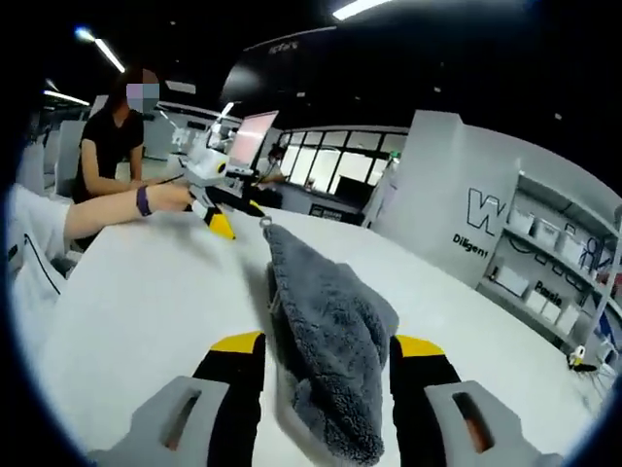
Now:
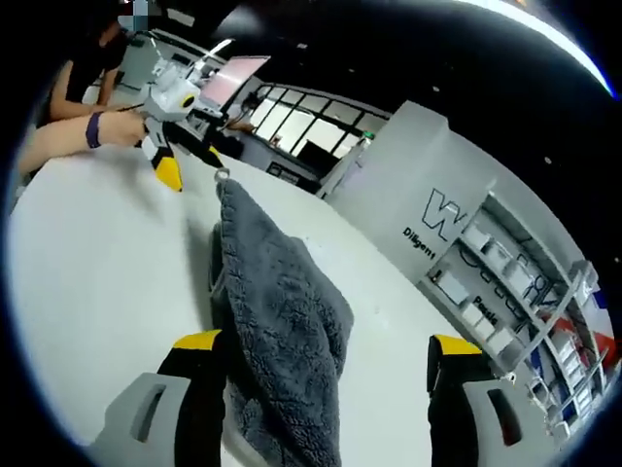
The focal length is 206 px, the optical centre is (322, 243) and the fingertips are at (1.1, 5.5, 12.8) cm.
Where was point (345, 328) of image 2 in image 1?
[386, 321]
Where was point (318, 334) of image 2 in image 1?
[357, 324]
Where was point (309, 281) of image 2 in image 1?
[348, 287]
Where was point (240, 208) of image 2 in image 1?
[286, 244]
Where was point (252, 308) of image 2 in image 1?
[301, 310]
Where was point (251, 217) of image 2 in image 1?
[296, 249]
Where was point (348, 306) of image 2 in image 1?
[388, 304]
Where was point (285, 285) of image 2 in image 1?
[327, 292]
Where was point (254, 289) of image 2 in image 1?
[302, 298]
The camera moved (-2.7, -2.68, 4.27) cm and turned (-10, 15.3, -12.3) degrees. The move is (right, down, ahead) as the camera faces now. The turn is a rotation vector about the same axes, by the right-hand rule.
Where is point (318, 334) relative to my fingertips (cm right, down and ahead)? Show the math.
Same point in image 1: (357, 324)
Lens distortion: small
With the camera's turn undone = (357, 324) rotated by (10, -15.3, 12.3) degrees = (288, 284)
Shift in y = 284 - 334 = -50 px
Pixels from centre = 284 - 243 = 41 px
Depth = (focal length * move down - pixels from centre * move ahead) / shift = (206 * (-2.68) - 41 * 4.27) / (-50) = (-552.08 - 175.07) / (-50) = -727.15 / (-50) = 14.5 cm
Right of the camera ≈ -0.3 cm
Down from the camera ≈ 6.9 cm
From the fingertips = (right, down, depth) - fingertips = (-0.3, 6.9, 14.5) - (1.1, 5.5, 12.8) = (-1.4, 1.4, 1.7) cm
Between the fingers? no
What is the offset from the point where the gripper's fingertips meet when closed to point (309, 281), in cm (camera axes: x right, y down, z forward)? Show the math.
Same point in image 1: (348, 287)
Lens distortion: small
With the camera's turn undone = (348, 287) rotated by (10, -15.3, 12.3) degrees = (287, 249)
Shift in y = 249 - 281 = -32 px
Pixels from centre = 249 - 243 = 6 px
Depth = (focal length * move down - pixels from centre * move ahead) / shift = (206 * (-2.68) - 6 * 4.27) / (-32) = (-552.08 - 25.62) / (-32) = -577.7 / (-32) = 18.1 cm
Right of the camera = (x - centre x) * depth / focal length = (309 - 322) * 18.1 / 206 = -1.1 cm
Down from the camera = (y - centre y) * depth / focal length = (281 - 243) * 18.1 / 206 = 3.3 cm
From the fingertips = (right, down, depth) - fingertips = (-1.1, 3.3, 18.1) - (1.1, 5.5, 12.8) = (-2.2, -2.2, 5.3) cm
Between the fingers? no
